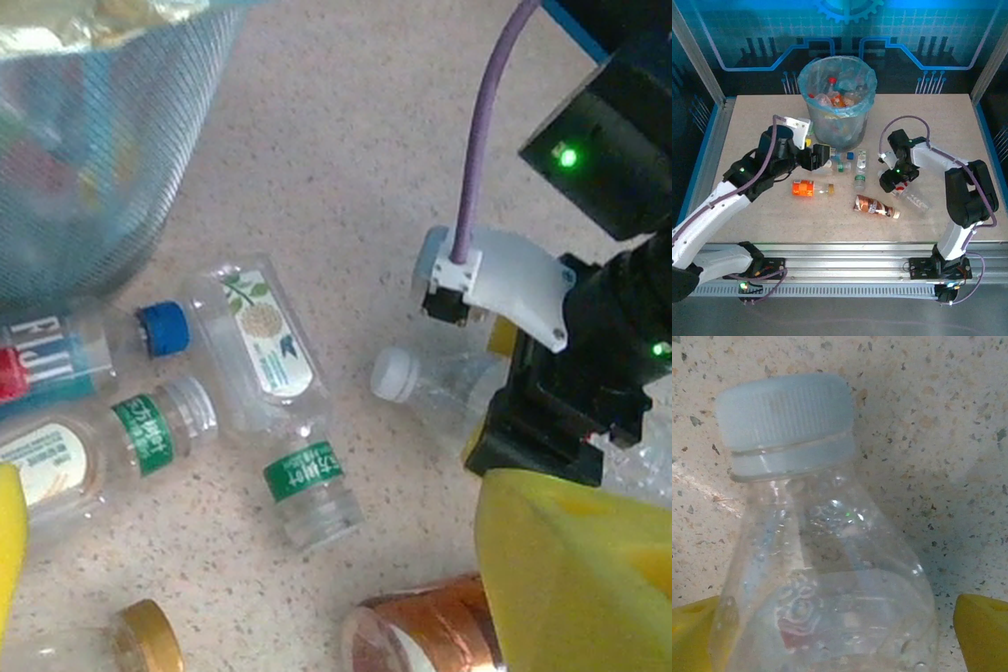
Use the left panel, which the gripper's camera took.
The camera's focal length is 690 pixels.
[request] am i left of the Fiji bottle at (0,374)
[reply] Nope
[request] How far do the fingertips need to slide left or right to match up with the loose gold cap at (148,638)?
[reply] Left: 4.4 centimetres
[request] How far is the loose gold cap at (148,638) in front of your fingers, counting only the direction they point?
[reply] 12.2 centimetres
